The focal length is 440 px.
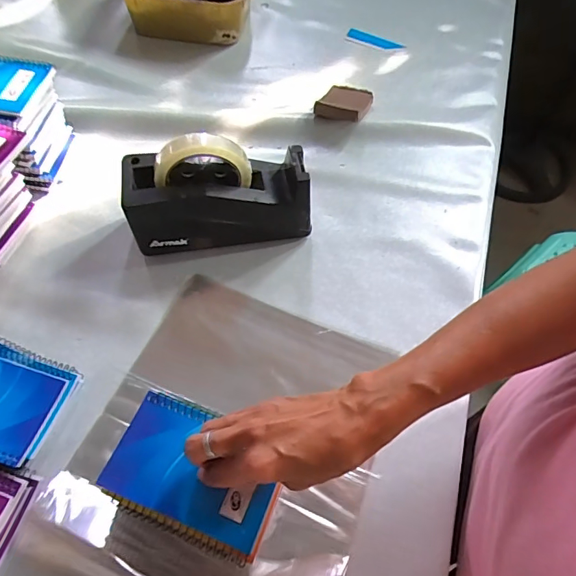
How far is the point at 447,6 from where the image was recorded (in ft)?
2.685

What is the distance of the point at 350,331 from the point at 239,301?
4.97 inches

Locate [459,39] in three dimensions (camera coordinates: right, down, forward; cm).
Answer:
(30.2, -43.9, 77.3)

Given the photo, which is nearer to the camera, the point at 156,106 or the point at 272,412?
the point at 272,412

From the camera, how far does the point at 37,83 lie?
510mm

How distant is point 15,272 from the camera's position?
494mm

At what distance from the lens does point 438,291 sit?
516 mm

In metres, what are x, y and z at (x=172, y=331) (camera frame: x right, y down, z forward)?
(-0.122, 0.046, 0.465)

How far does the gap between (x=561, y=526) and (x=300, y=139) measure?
0.528 meters

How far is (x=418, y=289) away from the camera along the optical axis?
518mm

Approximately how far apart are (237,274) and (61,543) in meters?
0.299

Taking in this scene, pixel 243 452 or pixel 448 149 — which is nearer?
pixel 243 452

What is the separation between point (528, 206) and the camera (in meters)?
1.686

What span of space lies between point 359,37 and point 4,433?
2.494ft

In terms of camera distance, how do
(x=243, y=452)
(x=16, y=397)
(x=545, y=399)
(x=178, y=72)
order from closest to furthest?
1. (x=243, y=452)
2. (x=545, y=399)
3. (x=16, y=397)
4. (x=178, y=72)

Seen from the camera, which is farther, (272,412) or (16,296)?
(16,296)

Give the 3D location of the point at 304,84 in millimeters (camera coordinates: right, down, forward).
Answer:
(26, -322, 693)

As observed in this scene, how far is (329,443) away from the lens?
0.285 m

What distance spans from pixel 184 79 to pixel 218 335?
1.414ft

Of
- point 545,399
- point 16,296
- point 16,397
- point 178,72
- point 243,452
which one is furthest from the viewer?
point 178,72

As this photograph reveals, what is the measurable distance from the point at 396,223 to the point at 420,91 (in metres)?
0.268

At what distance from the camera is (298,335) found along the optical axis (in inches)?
18.65

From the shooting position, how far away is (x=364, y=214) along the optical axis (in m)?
0.563
